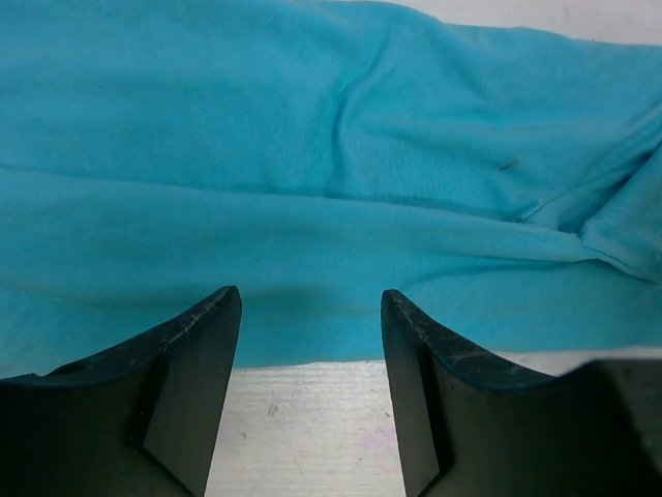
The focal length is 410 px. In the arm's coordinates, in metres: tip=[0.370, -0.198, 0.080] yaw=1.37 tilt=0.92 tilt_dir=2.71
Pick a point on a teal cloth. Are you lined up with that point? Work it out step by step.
Teal cloth: at (318, 157)
Where the gripper would land if it went straight down: (279, 285)
Gap right in the image ~ 0.019 m
Gap up in the image ~ 0.065 m
Image right, in the arm's axes = (cos(yaw), sin(yaw)) = (cos(1.37), sin(1.37)) = (0.199, 0.980)
Image up, in the arm's axes = (-sin(yaw), cos(yaw)) = (-0.980, 0.199)
Move = gap right * image right + gap up * image up = 0.019 * (0.199, 0.980) + 0.065 * (-0.980, 0.199) = (-0.060, 0.032) m
New position = tip + move = (0.370, -0.198) + (-0.060, 0.032) = (0.310, -0.166) m
Distance to move = sqrt((-0.060)**2 + 0.032**2) = 0.068 m
Lined up (within 0.02 m)? 0.068 >= 0.02, so no
